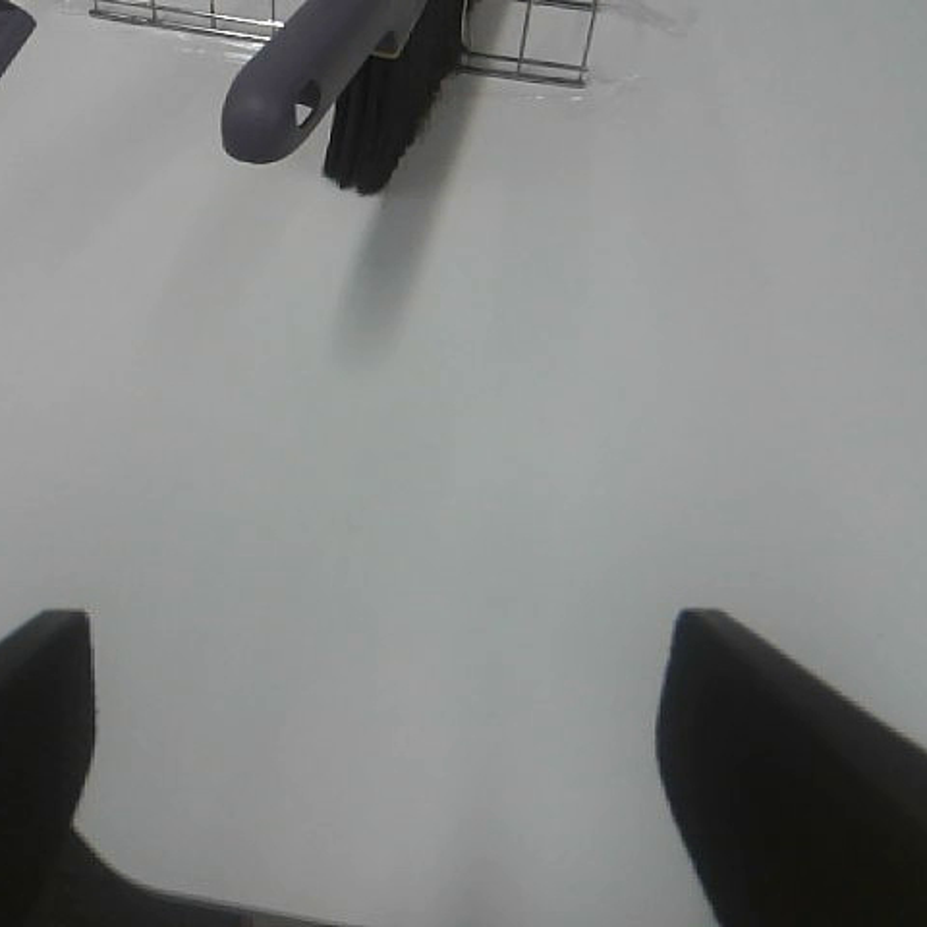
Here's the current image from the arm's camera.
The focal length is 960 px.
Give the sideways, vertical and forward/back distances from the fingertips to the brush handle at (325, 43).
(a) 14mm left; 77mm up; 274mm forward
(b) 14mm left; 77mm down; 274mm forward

(a)

